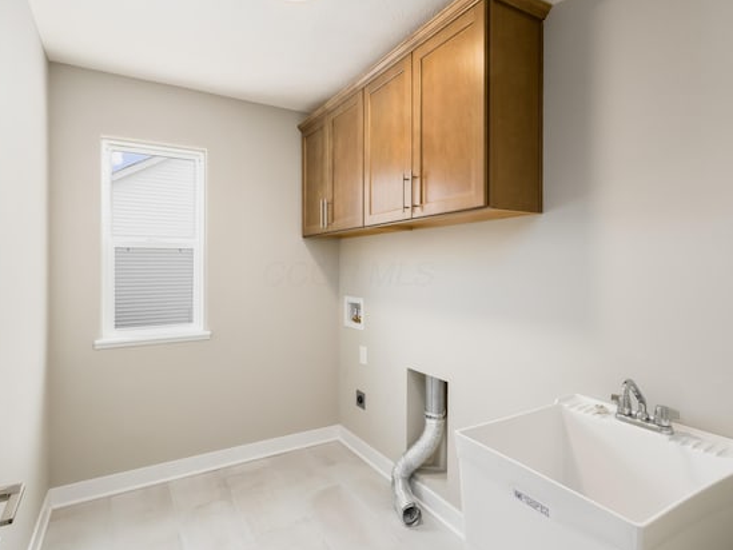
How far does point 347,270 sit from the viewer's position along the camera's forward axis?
3192 mm

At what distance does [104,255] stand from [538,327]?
8.18 ft

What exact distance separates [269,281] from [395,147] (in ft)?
4.78

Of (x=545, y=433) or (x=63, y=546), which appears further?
(x=63, y=546)

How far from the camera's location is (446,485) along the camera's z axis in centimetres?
231

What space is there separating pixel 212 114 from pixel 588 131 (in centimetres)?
230

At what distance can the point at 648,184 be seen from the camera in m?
1.44

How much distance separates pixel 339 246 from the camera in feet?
10.8

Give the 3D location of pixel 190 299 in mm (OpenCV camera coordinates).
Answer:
(-1247, 174, 2829)

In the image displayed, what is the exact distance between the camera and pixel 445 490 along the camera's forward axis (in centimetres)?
229

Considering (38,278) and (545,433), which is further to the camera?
(38,278)

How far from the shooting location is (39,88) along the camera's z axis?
199 centimetres

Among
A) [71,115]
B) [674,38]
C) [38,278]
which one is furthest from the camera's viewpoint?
[71,115]

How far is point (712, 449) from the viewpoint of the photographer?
1210mm

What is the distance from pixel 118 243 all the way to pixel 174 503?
1633 millimetres

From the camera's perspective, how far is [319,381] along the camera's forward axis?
325 centimetres

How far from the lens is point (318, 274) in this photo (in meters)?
3.23

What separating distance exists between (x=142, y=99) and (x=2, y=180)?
1432 mm

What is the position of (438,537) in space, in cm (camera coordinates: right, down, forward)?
(37, 136, 214)

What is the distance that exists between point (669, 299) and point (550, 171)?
66 centimetres

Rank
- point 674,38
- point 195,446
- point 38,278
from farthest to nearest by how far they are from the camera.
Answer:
point 195,446 → point 38,278 → point 674,38

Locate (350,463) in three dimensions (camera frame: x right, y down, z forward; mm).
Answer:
(-120, 1338, 2903)

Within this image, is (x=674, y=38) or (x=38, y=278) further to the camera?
(x=38, y=278)
